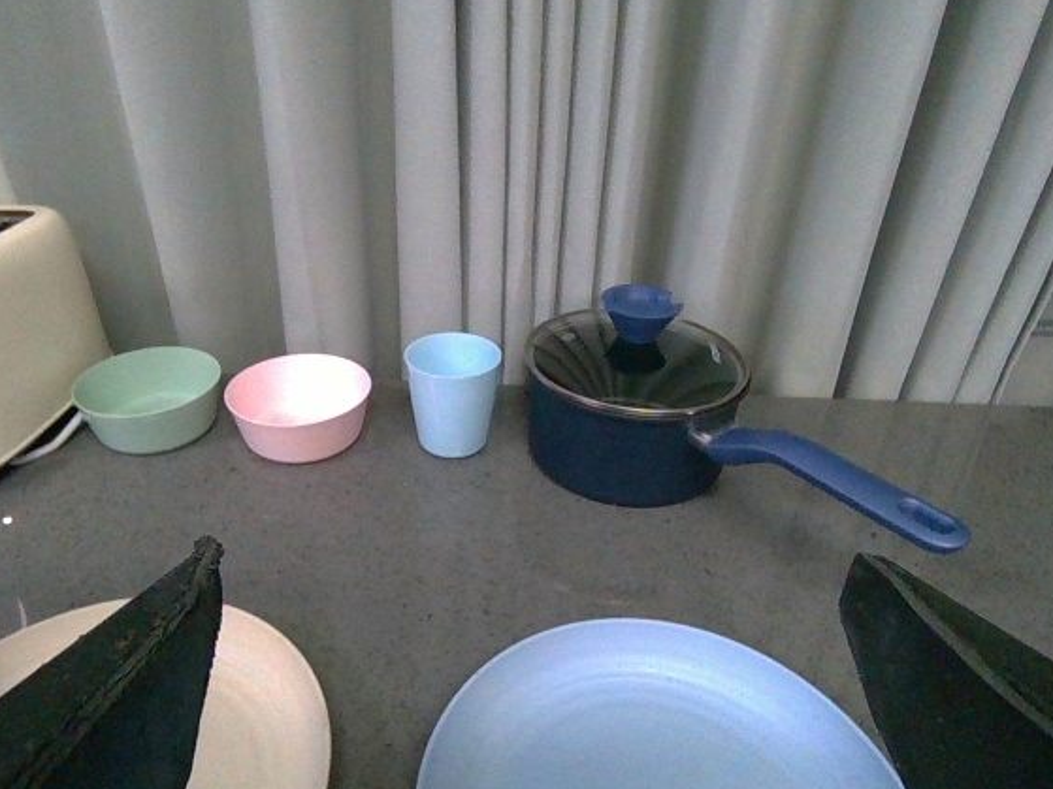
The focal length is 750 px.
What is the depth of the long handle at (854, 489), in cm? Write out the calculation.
True size ≈ 15.6 cm
Edges: (717, 432), (968, 536)
Apparent size = √((968 − 717)² + (536 − 432)²) = 272 px
Distance = focal length × true size / apparent size = 750 × 15.6 / 272 = 43.0 cm
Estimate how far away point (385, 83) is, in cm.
59.5
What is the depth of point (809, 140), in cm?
59.7
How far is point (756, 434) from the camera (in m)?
0.489
